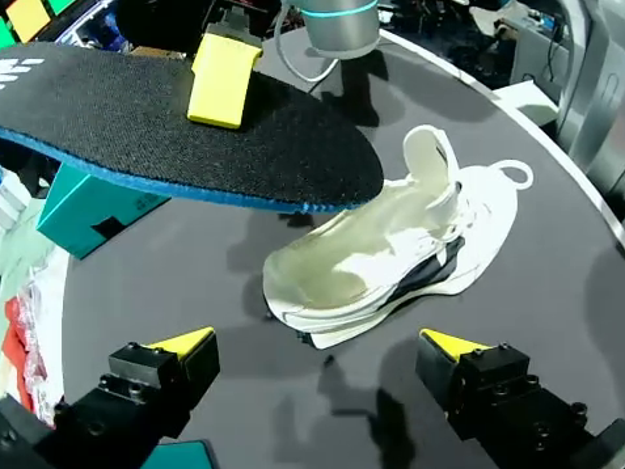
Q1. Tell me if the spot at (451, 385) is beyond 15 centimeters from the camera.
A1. Nope.

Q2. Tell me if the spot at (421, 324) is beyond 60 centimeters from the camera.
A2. Nope.

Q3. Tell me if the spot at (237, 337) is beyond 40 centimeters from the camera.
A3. Nope.

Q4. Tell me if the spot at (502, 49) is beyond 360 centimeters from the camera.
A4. Nope.

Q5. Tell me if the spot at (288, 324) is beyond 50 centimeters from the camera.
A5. Nope.

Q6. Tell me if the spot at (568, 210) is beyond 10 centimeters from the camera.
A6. Yep.

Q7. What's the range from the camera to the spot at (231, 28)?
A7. 9.6 centimeters.

